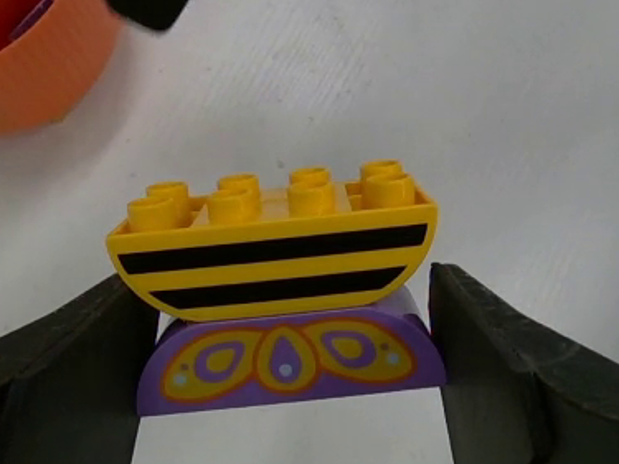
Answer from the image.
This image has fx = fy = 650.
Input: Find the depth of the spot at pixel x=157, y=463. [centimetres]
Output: 33.3
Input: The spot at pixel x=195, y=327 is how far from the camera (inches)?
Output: 5.3
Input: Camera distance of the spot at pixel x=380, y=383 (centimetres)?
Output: 13.6
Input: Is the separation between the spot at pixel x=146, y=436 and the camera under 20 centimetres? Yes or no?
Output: No
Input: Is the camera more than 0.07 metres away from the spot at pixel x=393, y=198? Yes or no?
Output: Yes
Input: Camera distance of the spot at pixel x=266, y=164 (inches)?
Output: 14.3
